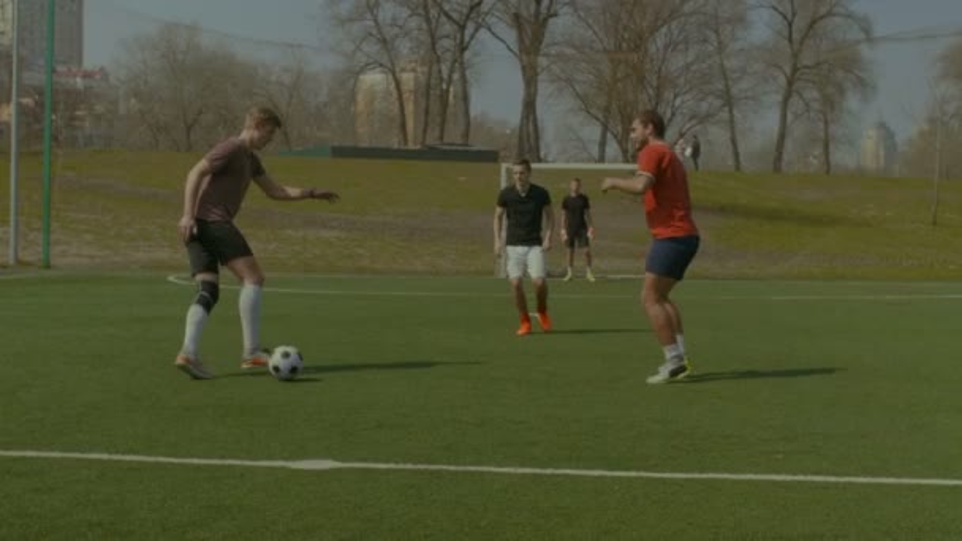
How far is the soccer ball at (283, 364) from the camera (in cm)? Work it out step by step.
Opposite edges: (284, 345), (284, 380)
Actual span ≈ 25.8 cm
Apparent span = 380 - 345 = 35 px
Focal length ≈ 1300 px
Depth = focal length * actual span / apparent span = 1300 * 25.8 / 35 = 958.3 cm
